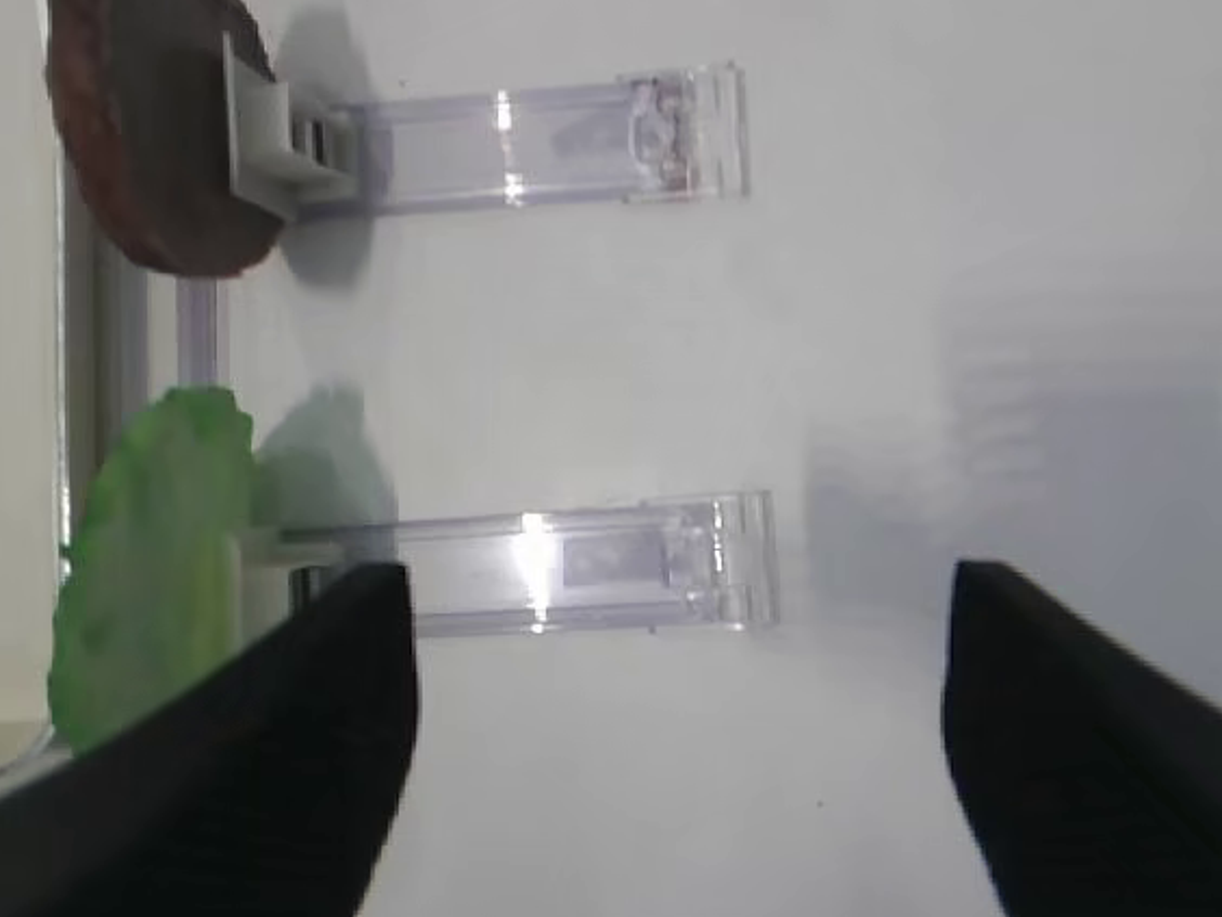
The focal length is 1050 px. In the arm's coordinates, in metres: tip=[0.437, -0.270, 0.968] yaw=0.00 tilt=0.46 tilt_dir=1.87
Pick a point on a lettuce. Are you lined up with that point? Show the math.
Lettuce: at (159, 577)
Spot straight below the gripper: (767, 539)
Gap right in the image ~ -0.138 m
Gap up in the image ~ -0.007 m
Image right, in the arm's axes = (cos(yaw), sin(yaw)) = (cos(0.00), sin(0.00)) = (1.000, 0.000)
Image up, in the arm's axes = (-sin(yaw), cos(yaw)) = (0.000, 1.000)
Move = gap right * image right + gap up * image up = -0.138 * (1.000, 0.000) + (-0.007) * (0.000, 1.000) = (-0.138, -0.007) m
Target = tip + move = (0.437, -0.270) + (-0.138, -0.007) = (0.299, -0.277) m
Length of the move = sqrt((-0.138)**2 + (-0.007)**2) = 0.138 m
Lined up (within 0.02 m)? 0.138 >= 0.02, so no
